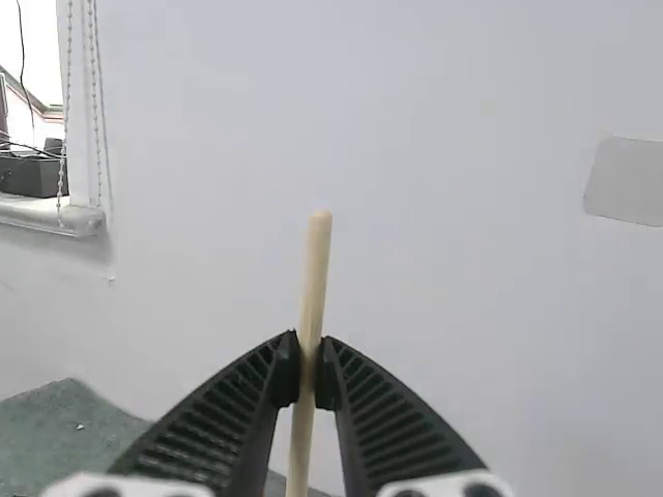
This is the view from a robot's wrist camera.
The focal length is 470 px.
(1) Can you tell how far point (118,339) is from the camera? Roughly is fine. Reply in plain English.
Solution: Point (118,339) is at a depth of 64 cm.
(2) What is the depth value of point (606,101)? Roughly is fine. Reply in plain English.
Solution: The range from the camera to point (606,101) is 35 cm.
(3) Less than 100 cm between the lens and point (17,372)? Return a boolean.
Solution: true
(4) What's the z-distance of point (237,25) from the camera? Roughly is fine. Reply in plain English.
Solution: Looking through the camera, point (237,25) is about 46 cm away.
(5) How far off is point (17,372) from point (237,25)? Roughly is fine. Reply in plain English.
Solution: distance from point (237,25) to point (17,372) is roughly 66 cm
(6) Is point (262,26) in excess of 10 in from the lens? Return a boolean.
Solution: true
